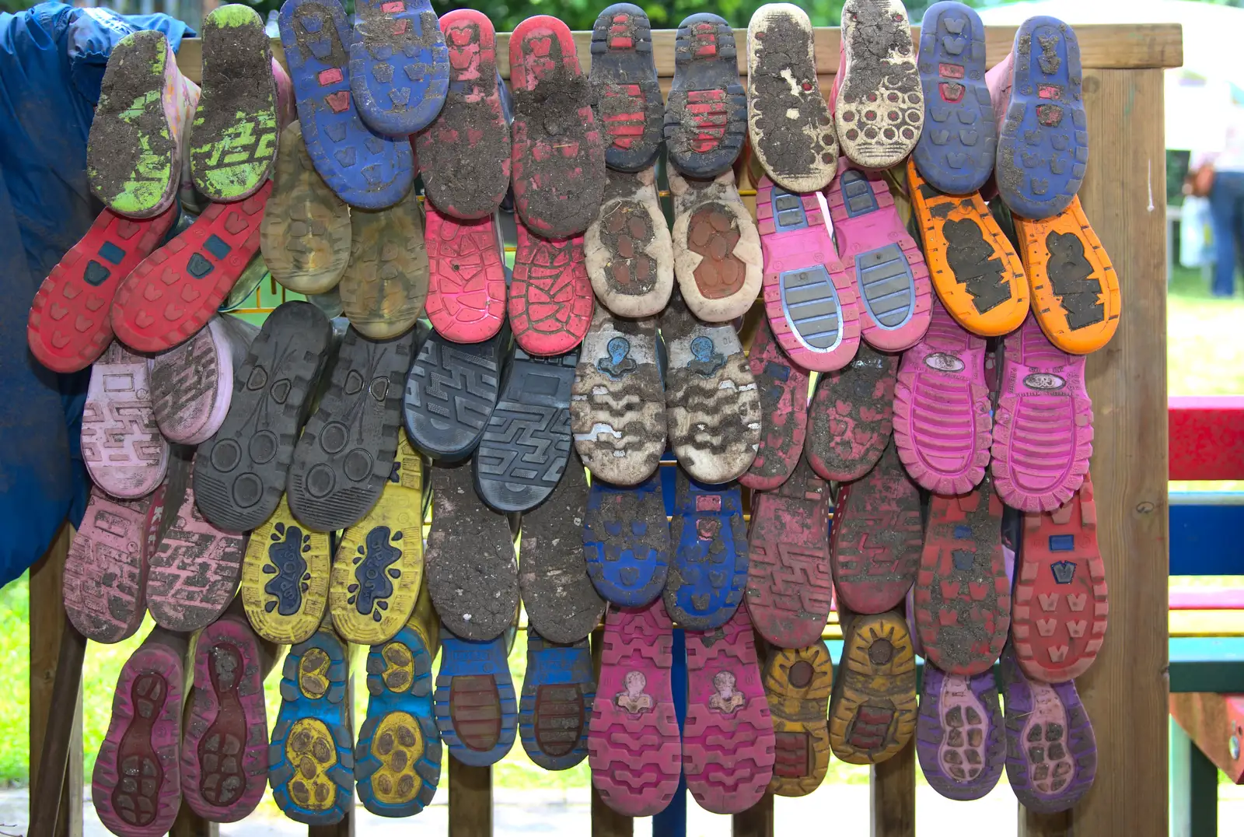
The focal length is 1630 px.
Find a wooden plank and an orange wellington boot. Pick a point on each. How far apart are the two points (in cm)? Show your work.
Wooden plank: pixel (826, 47), depth ≈ 142.4 cm
Orange wellington boot: pixel (1070, 281), depth ≈ 133.1 cm
Difference in the image plane ≈ 28.3 cm
Depth difference = 142.4 - 133.1 = 9.3 cm
Total distance = sqrt(difference in the image plane^2 + depth difference^2) = sqrt(28.3^2 + 9.3^2) = 29.8 cm
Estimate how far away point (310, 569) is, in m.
1.37
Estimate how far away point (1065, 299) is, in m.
1.33
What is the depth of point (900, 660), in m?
1.38
